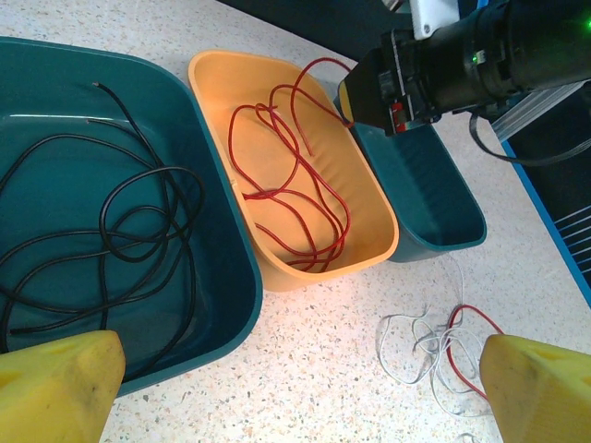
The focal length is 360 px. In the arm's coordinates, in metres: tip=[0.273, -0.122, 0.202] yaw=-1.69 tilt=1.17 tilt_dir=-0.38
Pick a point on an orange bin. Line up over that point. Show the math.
Orange bin: pixel (382, 226)
Going straight down, the gripper lands at: (149, 423)
Gap right in the picture ≈ 0.171 m
Gap up in the picture ≈ 0.179 m
Picture right, in the arm's axes = (cos(yaw), sin(yaw)) = (cos(-1.69), sin(-1.69)) = (-0.119, -0.993)
Picture up, in the arm's axes = (-sin(yaw), cos(yaw)) = (0.993, -0.119)
Move = gap right × picture right + gap up × picture up = 0.171 × (-0.119, -0.993) + 0.179 × (0.993, -0.119) = (0.157, -0.191) m
New position = tip + move = (0.273, -0.122) + (0.157, -0.191) = (0.430, -0.313) m
Distance to move = √(0.157² + (-0.191)²) = 0.247 m
Already lined up (within 0.02 m)? 0.247 ≥ 0.02, so no
